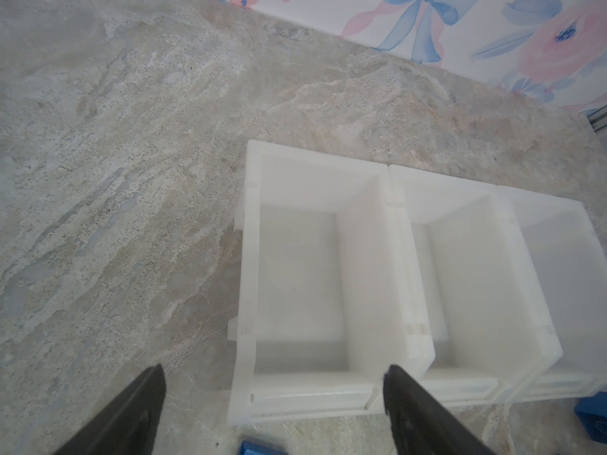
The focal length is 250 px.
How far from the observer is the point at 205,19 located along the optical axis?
320 millimetres

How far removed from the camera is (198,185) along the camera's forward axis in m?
0.24

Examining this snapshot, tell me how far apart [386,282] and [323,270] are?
0.228 feet

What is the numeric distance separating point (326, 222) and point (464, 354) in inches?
7.14

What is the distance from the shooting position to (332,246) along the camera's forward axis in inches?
10.45

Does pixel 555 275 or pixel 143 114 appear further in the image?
pixel 555 275

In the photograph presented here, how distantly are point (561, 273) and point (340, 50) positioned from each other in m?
0.38

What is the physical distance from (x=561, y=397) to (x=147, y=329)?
14.26 inches

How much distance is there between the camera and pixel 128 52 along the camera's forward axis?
0.865 ft

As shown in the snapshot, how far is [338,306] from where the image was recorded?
0.807ft

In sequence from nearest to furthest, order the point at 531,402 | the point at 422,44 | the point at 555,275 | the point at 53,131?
the point at 53,131 → the point at 531,402 → the point at 555,275 → the point at 422,44

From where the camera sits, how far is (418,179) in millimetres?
231

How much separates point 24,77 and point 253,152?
24.5 centimetres

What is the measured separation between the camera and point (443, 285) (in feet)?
0.98

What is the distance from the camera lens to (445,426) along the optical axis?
6.9cm

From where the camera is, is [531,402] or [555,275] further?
[555,275]

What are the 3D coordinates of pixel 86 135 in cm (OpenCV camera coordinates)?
(-20.3, -8.0, 21.7)

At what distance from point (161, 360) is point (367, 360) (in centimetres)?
16.1

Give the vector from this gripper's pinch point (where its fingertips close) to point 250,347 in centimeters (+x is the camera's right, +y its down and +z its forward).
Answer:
(-1.9, 1.1, 4.5)

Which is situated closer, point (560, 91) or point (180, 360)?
point (180, 360)

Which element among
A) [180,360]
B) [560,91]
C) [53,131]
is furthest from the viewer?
[560,91]

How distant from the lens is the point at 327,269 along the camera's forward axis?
25.5cm

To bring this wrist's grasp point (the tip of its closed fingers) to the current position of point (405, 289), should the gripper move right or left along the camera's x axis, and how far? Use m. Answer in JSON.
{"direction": "right", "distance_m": 0.081}

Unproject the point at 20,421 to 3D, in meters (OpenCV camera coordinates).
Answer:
(-0.183, 0.118, 0.143)

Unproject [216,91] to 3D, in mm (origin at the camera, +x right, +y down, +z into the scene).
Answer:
(-102, -147, 286)

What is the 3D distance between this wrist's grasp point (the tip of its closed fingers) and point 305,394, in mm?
95

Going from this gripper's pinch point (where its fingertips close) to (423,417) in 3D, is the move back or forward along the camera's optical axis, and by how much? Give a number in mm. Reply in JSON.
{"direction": "back", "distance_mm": 20}
